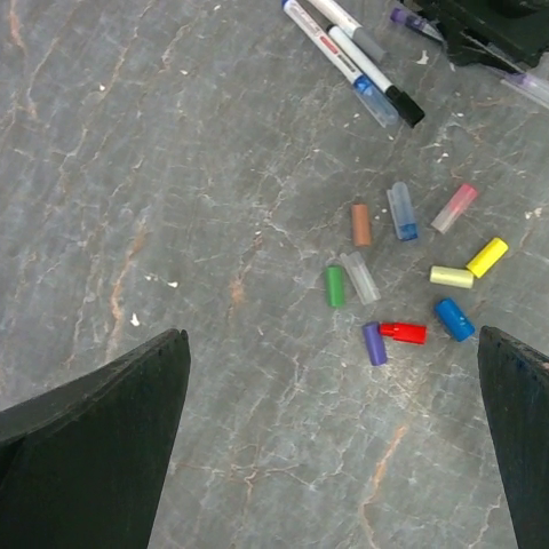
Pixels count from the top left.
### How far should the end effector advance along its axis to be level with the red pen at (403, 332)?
11.8 cm.

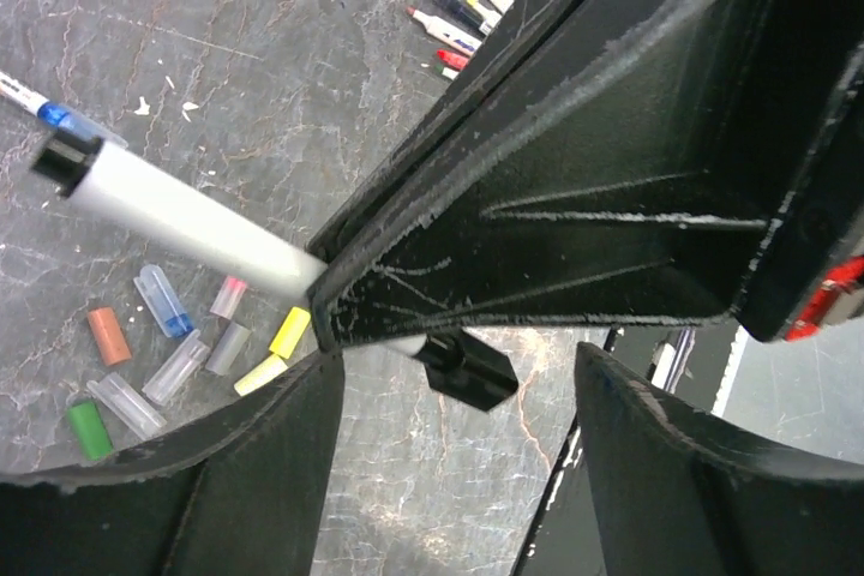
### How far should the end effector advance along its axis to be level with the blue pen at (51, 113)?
17.0 cm.

